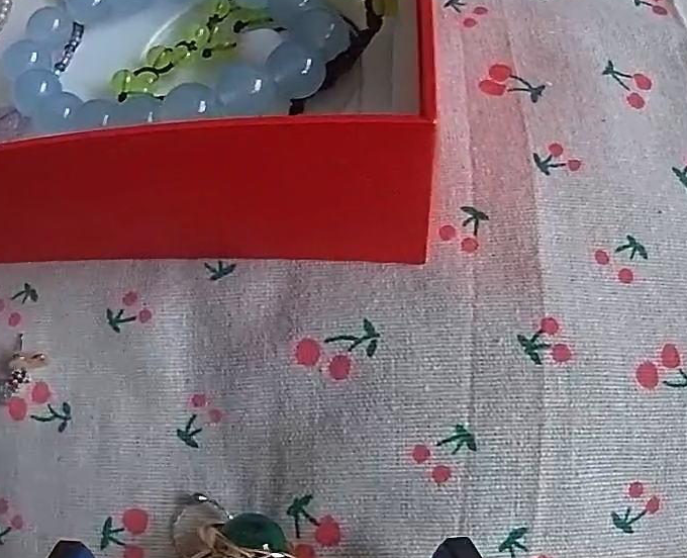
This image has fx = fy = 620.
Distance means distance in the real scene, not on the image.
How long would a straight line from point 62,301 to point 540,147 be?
13.1cm.
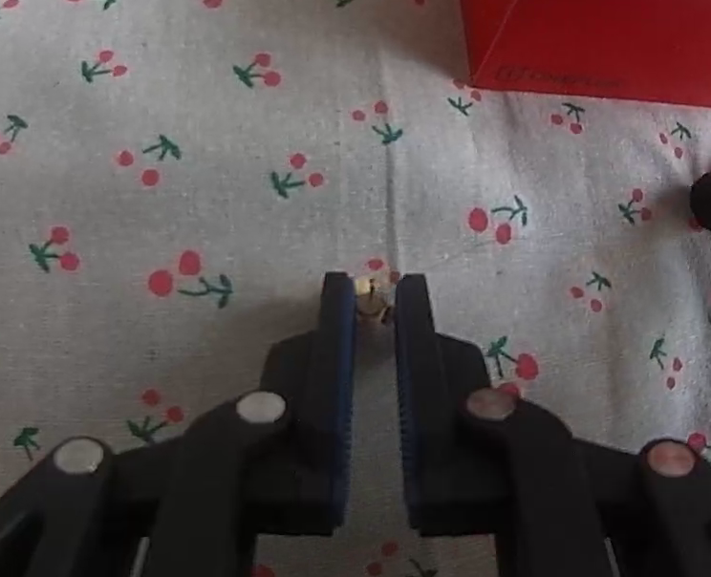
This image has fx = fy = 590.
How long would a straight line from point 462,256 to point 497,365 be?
2.8cm.
